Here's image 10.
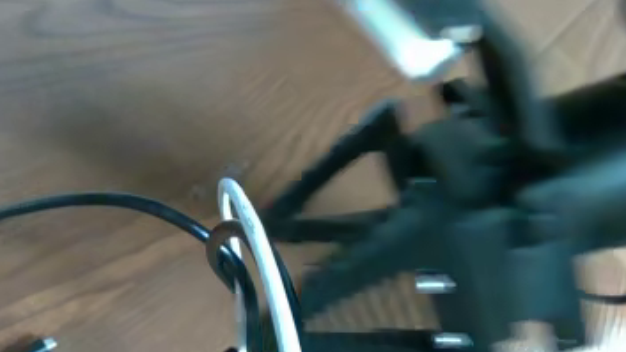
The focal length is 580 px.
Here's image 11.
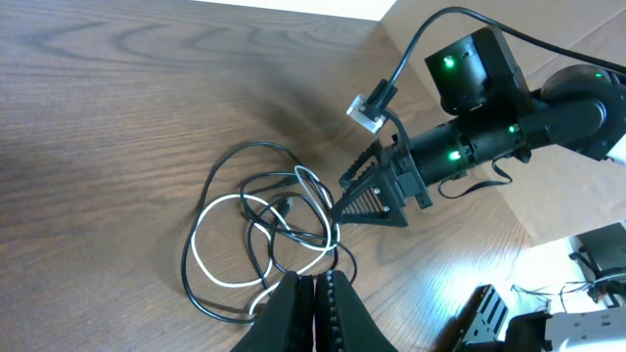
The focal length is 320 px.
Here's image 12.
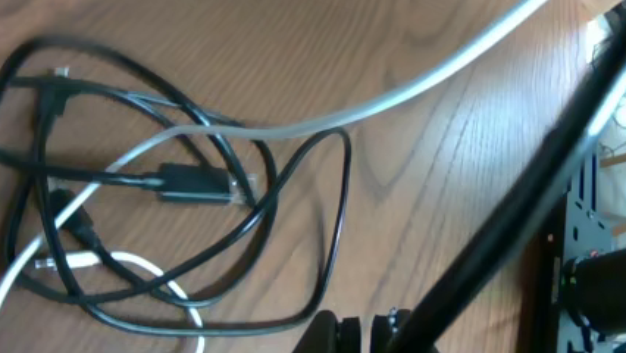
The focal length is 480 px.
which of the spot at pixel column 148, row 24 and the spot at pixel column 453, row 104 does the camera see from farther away the spot at pixel column 453, row 104
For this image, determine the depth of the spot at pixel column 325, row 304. 0.292 meters
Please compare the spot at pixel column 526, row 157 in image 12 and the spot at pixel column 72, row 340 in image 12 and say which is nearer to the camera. the spot at pixel column 72, row 340 in image 12
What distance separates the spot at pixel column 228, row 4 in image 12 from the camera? 0.345 meters
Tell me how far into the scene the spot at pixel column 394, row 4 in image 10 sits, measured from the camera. 0.163 meters
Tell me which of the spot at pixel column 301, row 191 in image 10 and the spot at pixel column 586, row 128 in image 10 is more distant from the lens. the spot at pixel column 301, row 191 in image 10
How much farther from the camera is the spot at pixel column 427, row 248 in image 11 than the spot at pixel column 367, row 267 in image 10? 0.452 meters
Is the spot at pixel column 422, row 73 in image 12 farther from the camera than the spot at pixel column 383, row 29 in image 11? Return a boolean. false
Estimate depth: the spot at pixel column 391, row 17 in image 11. 0.984 meters
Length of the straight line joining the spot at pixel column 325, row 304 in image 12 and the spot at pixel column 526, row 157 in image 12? 0.292 meters
